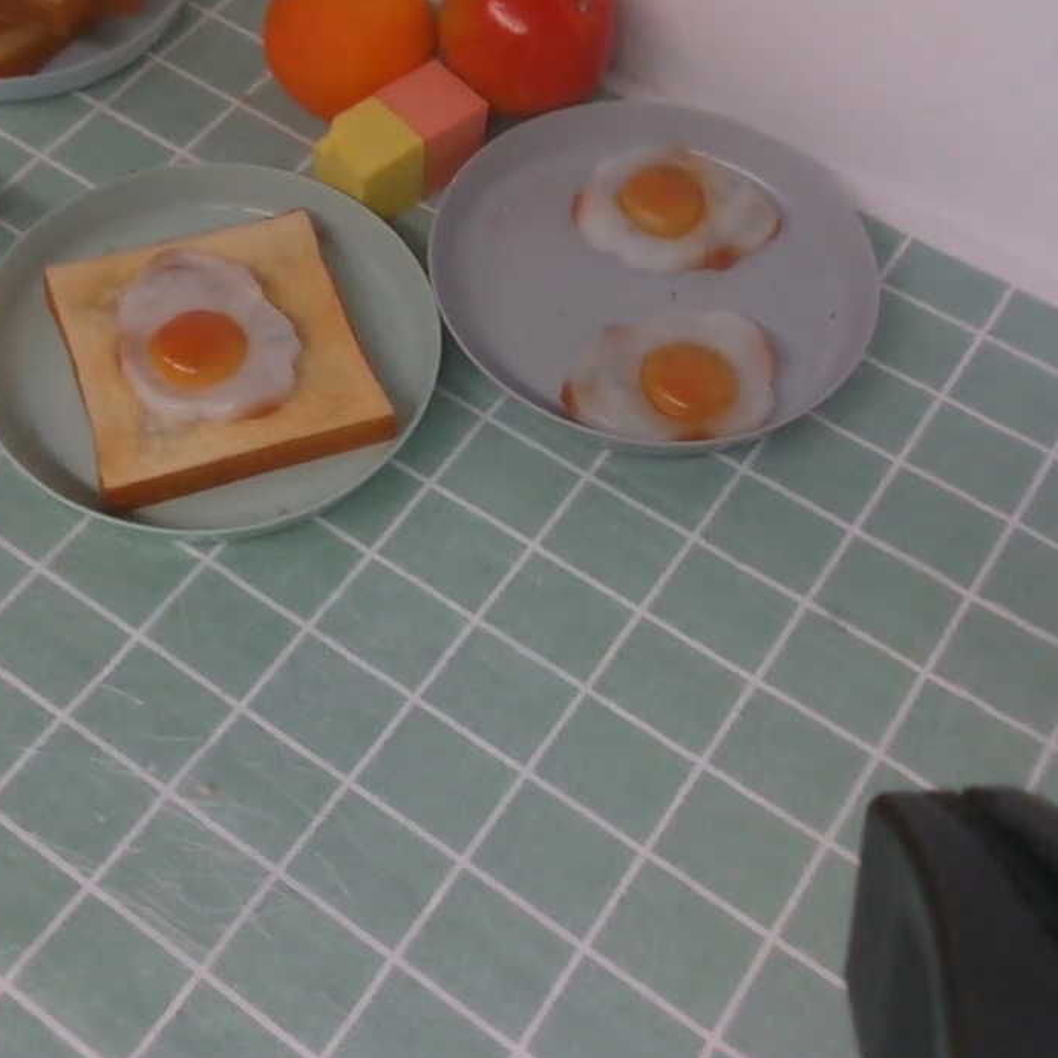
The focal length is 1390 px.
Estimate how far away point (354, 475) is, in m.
0.553
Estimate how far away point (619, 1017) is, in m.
0.454
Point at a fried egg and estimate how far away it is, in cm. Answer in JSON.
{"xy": [199, 348], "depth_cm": 55.3}
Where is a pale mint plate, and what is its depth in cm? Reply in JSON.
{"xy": [19, 385], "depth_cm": 57.4}
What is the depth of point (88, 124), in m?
0.658
